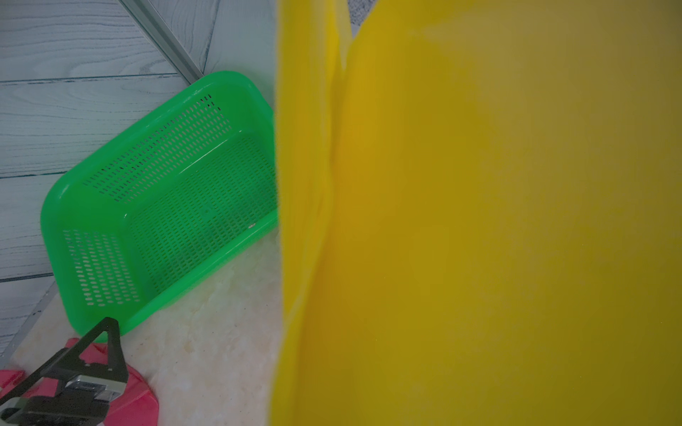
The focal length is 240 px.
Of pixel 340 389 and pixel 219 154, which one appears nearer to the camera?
pixel 340 389

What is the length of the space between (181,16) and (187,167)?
220mm

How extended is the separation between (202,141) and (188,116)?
46 mm

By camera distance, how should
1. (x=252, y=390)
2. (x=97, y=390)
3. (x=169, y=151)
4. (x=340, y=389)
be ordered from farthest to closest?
(x=169, y=151) > (x=252, y=390) > (x=97, y=390) > (x=340, y=389)

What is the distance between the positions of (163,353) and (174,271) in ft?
0.395

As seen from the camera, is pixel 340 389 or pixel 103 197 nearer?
pixel 340 389

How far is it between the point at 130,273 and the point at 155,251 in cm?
4.6

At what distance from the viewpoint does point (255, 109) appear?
39.5 cm

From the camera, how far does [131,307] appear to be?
366 mm

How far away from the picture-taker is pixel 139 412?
357mm

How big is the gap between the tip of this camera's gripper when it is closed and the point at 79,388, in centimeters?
30.8

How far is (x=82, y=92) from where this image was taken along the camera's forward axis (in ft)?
1.219

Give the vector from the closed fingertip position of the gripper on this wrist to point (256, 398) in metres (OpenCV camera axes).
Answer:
(-0.119, 0.190, 0.257)

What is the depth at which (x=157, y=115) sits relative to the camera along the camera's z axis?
38.2 cm

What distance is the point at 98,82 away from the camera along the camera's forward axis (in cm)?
38.1

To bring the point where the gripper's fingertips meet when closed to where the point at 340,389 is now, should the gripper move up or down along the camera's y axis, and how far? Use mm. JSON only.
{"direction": "down", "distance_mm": 48}

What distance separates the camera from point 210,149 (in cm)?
45.5

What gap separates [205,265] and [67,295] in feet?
0.600

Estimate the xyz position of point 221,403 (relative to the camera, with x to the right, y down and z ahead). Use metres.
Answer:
(-0.172, 0.251, 0.357)

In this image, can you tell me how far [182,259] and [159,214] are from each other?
0.101m

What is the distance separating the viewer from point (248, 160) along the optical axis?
446 millimetres

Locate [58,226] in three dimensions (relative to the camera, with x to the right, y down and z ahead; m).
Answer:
(-0.415, 0.003, 0.355)

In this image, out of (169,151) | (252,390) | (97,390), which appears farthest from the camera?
(169,151)

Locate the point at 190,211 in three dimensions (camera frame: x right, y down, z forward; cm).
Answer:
(-26.6, -2.1, 43.6)

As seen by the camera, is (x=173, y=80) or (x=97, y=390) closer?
(x=97, y=390)

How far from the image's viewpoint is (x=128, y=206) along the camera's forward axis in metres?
0.436
